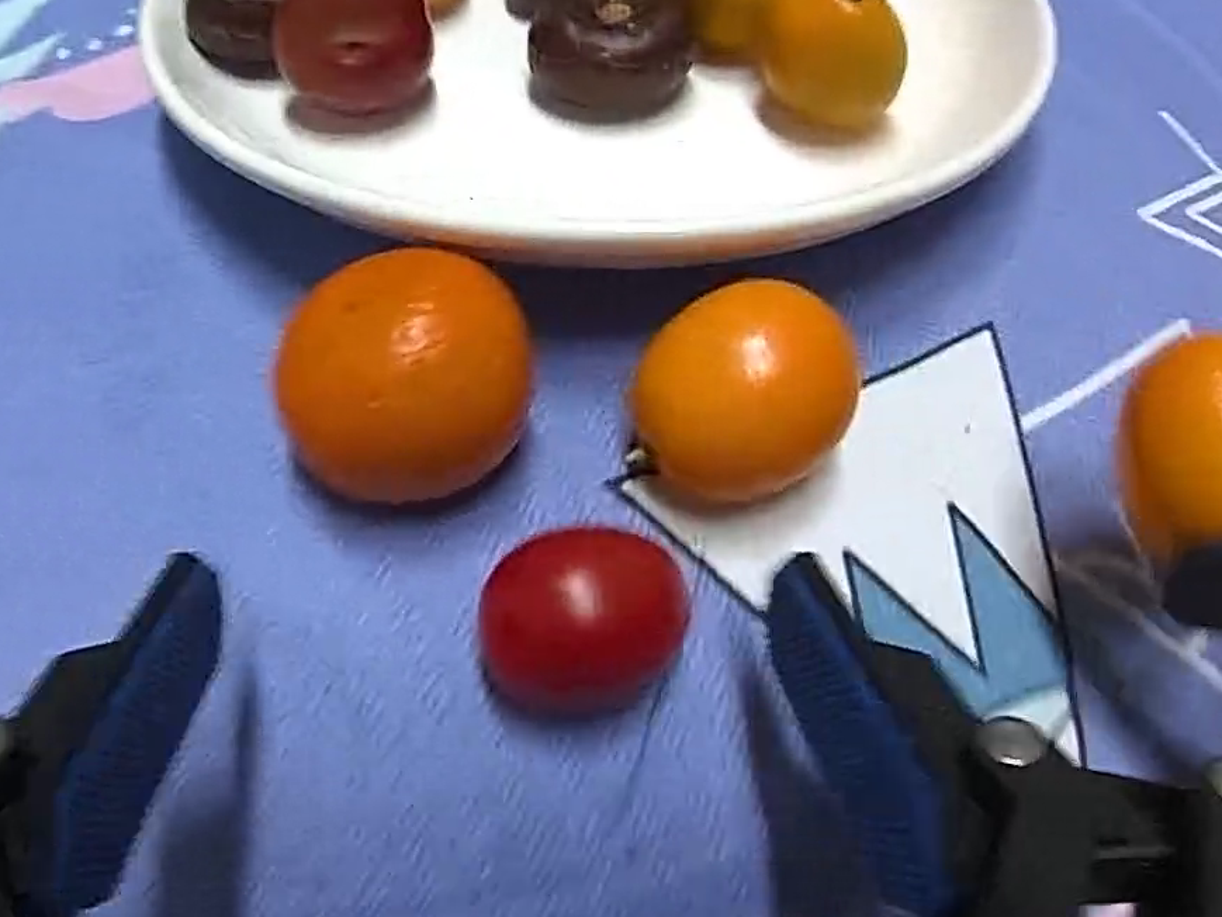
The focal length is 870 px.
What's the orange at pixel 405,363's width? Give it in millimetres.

about 43mm

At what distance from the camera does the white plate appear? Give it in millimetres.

about 189mm

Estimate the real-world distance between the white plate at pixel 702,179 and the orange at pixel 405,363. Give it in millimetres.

about 92mm

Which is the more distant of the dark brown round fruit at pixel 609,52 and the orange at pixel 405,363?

the dark brown round fruit

